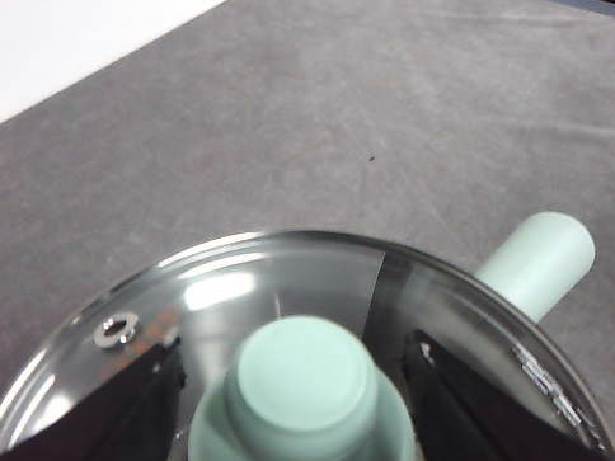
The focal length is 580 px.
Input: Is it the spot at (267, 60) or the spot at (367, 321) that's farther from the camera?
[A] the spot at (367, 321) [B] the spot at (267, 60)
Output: B
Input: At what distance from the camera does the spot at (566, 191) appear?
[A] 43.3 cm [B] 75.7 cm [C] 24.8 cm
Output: A
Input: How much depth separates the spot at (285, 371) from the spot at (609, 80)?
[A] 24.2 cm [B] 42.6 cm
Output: B
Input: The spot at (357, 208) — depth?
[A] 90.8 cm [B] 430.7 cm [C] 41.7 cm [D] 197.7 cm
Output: C
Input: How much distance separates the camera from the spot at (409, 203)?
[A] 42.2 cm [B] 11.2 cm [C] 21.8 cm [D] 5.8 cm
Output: A
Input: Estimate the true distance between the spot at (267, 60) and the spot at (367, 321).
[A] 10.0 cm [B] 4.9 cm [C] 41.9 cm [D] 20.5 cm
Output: C
